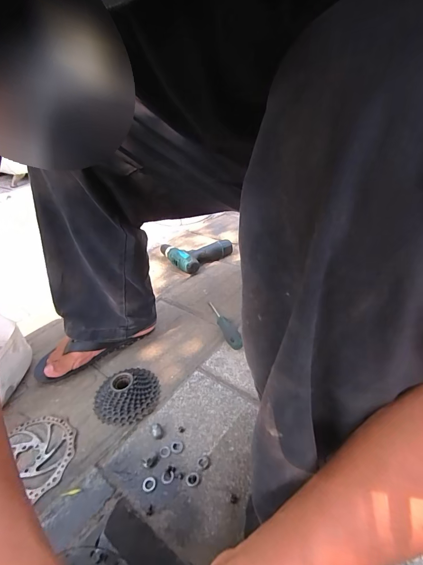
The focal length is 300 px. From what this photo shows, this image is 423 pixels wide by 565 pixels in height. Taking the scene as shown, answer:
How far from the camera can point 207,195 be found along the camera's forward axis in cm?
47.7

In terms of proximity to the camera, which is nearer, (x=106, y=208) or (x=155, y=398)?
(x=106, y=208)

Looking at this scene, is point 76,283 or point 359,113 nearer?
point 359,113

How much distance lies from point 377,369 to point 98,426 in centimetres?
49.9

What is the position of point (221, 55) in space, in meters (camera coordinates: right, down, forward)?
(0.007, -0.153, 0.202)

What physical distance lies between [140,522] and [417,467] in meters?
0.379

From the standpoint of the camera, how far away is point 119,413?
0.531 meters

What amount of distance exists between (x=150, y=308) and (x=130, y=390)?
0.597 ft

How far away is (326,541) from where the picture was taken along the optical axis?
0.194m

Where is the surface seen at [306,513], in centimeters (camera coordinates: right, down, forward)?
(6.6, 16.1, 21.0)

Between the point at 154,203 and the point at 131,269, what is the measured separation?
0.137m

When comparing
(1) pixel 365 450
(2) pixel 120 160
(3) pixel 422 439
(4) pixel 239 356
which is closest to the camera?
(3) pixel 422 439

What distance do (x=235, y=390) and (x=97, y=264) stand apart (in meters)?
0.355

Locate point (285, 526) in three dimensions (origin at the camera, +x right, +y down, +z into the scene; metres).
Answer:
(0.053, 0.175, 0.215)

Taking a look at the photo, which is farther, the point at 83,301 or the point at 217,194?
the point at 83,301

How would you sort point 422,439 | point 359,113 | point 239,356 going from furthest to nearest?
1. point 239,356
2. point 422,439
3. point 359,113

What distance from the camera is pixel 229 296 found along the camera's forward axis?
0.825 metres

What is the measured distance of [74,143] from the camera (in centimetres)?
40.4

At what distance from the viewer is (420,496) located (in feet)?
0.580

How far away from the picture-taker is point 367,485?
0.192m

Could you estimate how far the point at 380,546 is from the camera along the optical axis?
0.184m

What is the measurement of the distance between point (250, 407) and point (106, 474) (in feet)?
0.830

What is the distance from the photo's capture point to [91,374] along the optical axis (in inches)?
24.81
